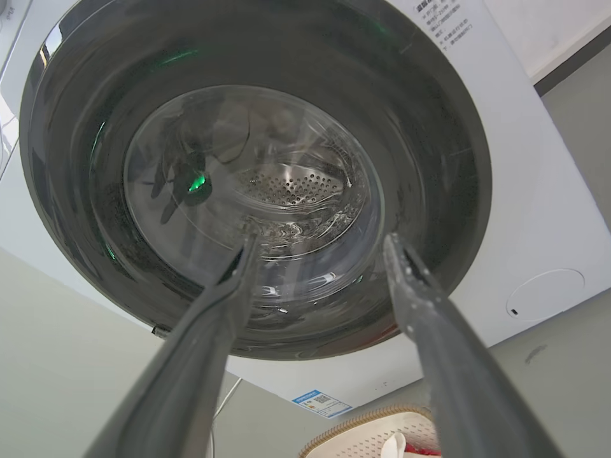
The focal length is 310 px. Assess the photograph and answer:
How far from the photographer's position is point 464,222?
0.32 m

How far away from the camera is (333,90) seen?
0.894 ft

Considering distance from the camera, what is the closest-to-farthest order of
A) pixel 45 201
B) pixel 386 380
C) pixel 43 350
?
pixel 45 201 → pixel 386 380 → pixel 43 350

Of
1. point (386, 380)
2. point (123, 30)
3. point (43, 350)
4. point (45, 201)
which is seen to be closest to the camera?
point (123, 30)

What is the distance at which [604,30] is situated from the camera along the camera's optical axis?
2.358ft

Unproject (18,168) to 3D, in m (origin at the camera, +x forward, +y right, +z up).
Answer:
(0.371, -0.340, 0.072)

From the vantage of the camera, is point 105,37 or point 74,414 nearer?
point 105,37

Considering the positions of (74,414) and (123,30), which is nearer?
(123,30)

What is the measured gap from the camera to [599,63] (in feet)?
2.42

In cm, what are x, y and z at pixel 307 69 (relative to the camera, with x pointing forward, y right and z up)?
(26.0, 0.1, 13.4)

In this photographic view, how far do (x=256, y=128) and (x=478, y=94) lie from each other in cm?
23.0

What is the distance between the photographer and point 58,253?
43.8cm

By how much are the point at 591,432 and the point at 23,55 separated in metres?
0.80

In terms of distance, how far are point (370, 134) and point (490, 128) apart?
0.401ft

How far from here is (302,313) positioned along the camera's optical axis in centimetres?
45.7

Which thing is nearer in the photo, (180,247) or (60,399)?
(180,247)

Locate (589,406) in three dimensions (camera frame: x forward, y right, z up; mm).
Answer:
(402, 393, -246)

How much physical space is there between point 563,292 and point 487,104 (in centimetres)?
34.1

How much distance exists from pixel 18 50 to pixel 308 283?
0.41 meters

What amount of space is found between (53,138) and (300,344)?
0.39 meters

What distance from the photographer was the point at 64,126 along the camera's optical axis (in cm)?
30.0

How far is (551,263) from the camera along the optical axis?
1.357 feet

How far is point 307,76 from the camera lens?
10.44 inches
